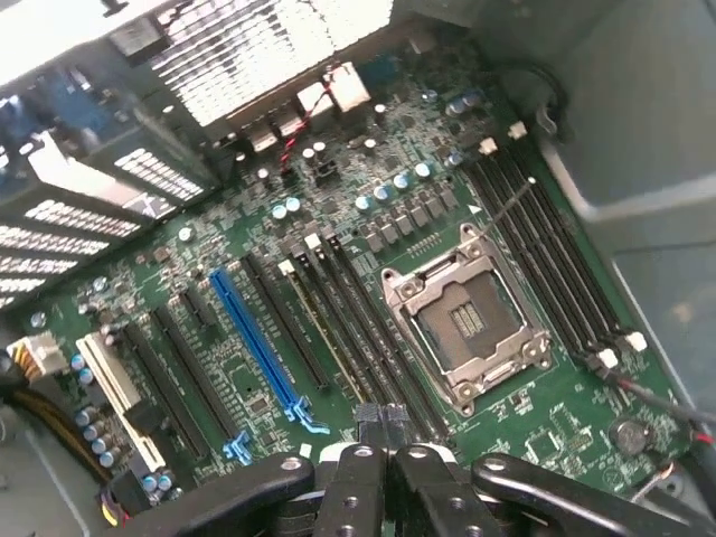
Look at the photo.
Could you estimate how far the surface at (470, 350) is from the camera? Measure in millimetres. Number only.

265

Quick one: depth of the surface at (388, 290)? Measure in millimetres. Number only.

266

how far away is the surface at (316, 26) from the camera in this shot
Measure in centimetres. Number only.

19.8

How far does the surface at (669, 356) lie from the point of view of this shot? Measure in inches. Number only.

10.4

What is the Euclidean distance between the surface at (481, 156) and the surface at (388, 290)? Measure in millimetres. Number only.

95

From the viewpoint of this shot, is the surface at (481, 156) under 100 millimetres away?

no

